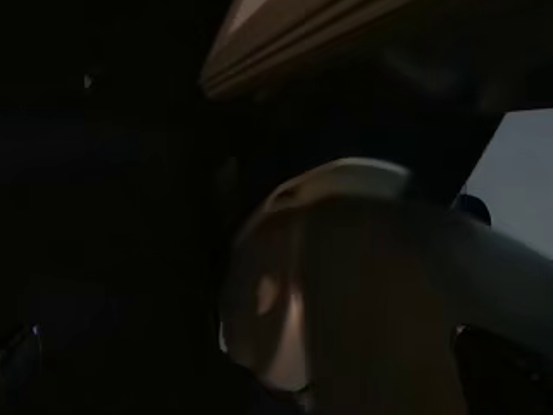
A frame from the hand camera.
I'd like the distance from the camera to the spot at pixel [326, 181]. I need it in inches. 13 in
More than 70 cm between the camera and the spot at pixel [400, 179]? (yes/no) No
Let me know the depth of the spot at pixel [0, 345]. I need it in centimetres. 10 cm
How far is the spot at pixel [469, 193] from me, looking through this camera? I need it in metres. 0.68 m
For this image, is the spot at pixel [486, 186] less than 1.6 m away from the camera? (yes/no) Yes
